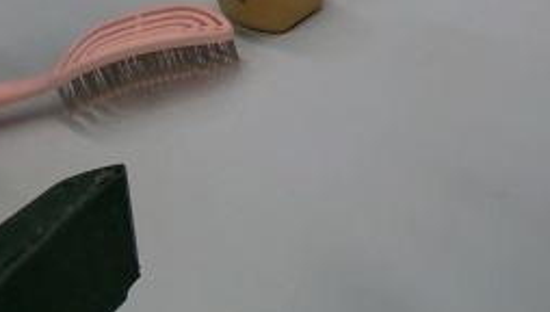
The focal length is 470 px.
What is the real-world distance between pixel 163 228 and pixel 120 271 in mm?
138

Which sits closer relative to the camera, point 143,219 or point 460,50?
point 143,219

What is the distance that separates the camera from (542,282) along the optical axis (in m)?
0.16

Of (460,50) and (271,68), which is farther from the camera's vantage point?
(271,68)

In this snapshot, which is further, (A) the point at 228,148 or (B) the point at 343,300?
(A) the point at 228,148

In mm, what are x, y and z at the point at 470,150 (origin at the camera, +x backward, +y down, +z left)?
(-215, -3, -93)

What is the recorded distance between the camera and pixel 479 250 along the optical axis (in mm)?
176

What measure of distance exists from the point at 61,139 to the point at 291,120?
142mm

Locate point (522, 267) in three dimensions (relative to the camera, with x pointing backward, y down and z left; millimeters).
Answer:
(-167, 41, -92)

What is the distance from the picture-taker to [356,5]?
350 millimetres

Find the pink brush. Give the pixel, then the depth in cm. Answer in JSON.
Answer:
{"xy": [81, 68], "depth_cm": 29.9}

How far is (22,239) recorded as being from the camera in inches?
2.67

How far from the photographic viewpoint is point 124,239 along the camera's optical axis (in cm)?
8.9

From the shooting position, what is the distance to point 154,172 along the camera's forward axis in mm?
255

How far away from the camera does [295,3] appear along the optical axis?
0.33 metres

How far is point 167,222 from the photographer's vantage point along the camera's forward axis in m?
0.23

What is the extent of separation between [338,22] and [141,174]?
0.17 meters
